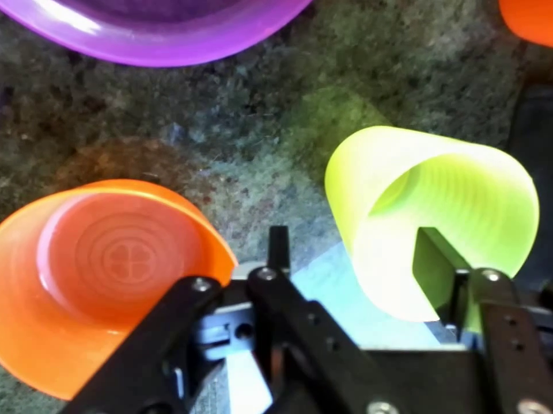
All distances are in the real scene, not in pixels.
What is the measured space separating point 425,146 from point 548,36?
0.308 feet

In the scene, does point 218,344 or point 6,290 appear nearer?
point 218,344

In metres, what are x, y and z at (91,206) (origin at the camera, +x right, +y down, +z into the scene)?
(-0.096, 0.000, 0.219)

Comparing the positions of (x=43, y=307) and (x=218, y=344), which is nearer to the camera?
(x=218, y=344)

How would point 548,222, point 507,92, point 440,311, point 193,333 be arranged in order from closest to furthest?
point 193,333 → point 440,311 → point 507,92 → point 548,222

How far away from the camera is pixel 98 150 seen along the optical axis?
0.21 meters

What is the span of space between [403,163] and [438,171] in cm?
7.7

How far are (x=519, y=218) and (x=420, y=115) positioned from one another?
86 mm

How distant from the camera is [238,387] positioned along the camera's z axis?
0.964ft

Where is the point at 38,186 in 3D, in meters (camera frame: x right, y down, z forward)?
(-0.121, -0.011, 0.215)

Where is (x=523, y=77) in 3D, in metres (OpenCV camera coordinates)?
(0.137, -0.072, 0.236)

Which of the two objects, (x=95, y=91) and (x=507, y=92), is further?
(x=507, y=92)

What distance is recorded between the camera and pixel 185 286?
0.380ft

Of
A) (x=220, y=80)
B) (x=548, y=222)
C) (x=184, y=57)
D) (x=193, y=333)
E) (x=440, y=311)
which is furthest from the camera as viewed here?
(x=548, y=222)

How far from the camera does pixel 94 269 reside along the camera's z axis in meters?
0.23

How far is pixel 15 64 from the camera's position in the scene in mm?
192

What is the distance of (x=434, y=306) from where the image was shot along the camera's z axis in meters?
0.15

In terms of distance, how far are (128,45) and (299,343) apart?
15.3cm

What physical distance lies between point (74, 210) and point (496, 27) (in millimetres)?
239

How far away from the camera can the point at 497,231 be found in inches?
7.27

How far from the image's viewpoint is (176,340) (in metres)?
0.09

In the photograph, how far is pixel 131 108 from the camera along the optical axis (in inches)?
8.17

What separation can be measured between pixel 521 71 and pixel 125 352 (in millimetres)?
245
